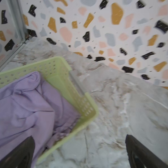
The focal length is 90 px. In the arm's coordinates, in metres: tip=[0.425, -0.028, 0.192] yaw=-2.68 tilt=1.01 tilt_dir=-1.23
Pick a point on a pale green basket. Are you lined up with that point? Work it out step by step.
Pale green basket: at (58, 68)
Going straight down, the gripper lands at: (65, 146)
Error right in the image ≈ -0.044 m
Error up in the image ≈ 0.221 m
Image right, in the arm's axes = (cos(yaw), sin(yaw)) = (cos(-2.68), sin(-2.68)) = (-0.895, -0.445)
Image up, in the arm's axes = (-sin(yaw), cos(yaw)) = (0.445, -0.895)
Move = error right × image right + error up × image up = -0.044 × (-0.895, -0.445) + 0.221 × (0.445, -0.895) = (0.138, -0.178) m
Goal = tip + move = (0.425, -0.028) + (0.138, -0.178) = (0.563, -0.206) m
Distance to move = √(0.138² + (-0.178)²) = 0.225 m
Lined up (within 0.02 m)? 0.225 ≥ 0.02, so no
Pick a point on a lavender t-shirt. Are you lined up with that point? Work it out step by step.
Lavender t-shirt: at (5, 113)
Going straight down, the gripper lands at: (65, 146)
Error right in the image ≈ -0.158 m
Error up in the image ≈ 0.067 m
Image right, in the arm's axes = (cos(yaw), sin(yaw)) = (cos(-2.68), sin(-2.68)) = (-0.895, -0.445)
Image up, in the arm's axes = (-sin(yaw), cos(yaw)) = (0.445, -0.895)
Move = error right × image right + error up × image up = -0.158 × (-0.895, -0.445) + 0.067 × (0.445, -0.895) = (0.171, 0.010) m
Goal = tip + move = (0.425, -0.028) + (0.171, 0.010) = (0.596, -0.018) m
Distance to move = √(0.171² + 0.010²) = 0.171 m
Lined up (within 0.02 m)? 0.171 ≥ 0.02, so no
